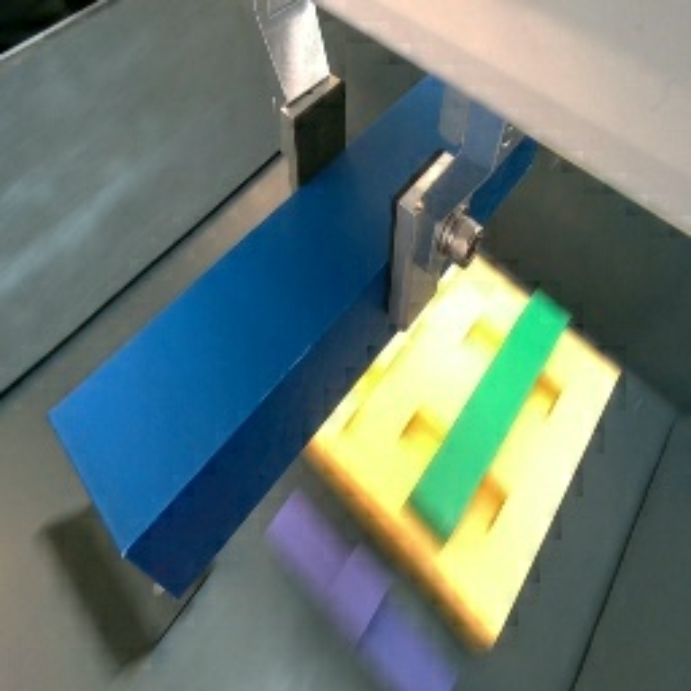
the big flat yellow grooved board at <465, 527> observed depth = 34.5 centimetres
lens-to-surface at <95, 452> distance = 10.7 centimetres
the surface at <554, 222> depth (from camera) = 42.9 centimetres
